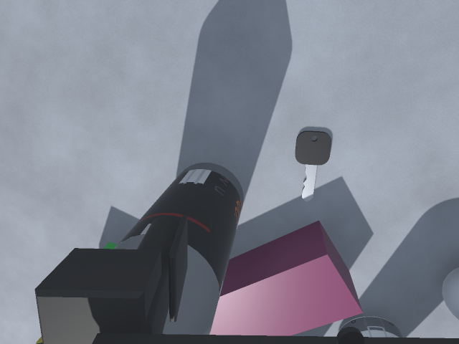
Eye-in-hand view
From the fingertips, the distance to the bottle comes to 5.7 cm.
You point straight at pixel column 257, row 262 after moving 1.5 cm to the left and 6.7 cm down.
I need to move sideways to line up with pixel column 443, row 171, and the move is 10.9 cm to the right.
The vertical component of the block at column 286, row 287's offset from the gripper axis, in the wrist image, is 7.1 cm down.
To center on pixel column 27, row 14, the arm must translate left.
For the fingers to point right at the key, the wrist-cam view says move up.
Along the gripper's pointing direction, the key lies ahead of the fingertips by 9.9 cm.
